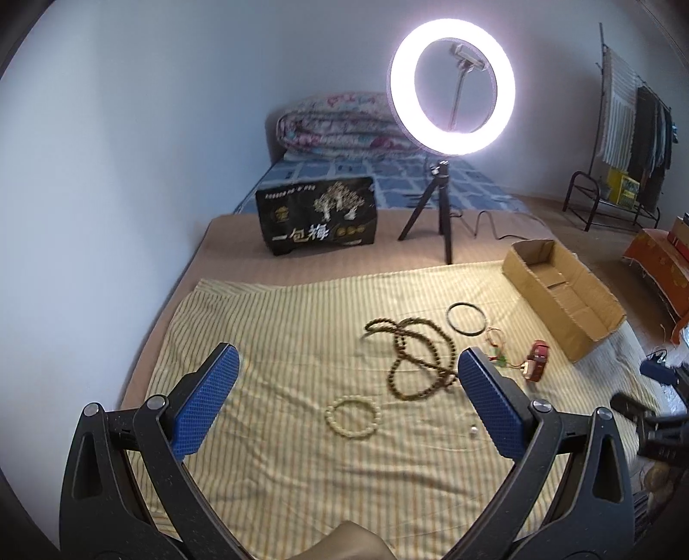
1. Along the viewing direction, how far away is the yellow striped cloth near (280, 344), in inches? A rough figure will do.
around 14 in
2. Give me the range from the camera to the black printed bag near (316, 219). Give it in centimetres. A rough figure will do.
around 51 cm
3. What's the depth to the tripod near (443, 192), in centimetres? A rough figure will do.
around 48 cm
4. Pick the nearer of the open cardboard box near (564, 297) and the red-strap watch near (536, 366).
the red-strap watch
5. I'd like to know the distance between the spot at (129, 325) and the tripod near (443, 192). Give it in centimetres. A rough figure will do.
around 62 cm
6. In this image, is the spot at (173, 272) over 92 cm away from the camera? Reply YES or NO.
NO
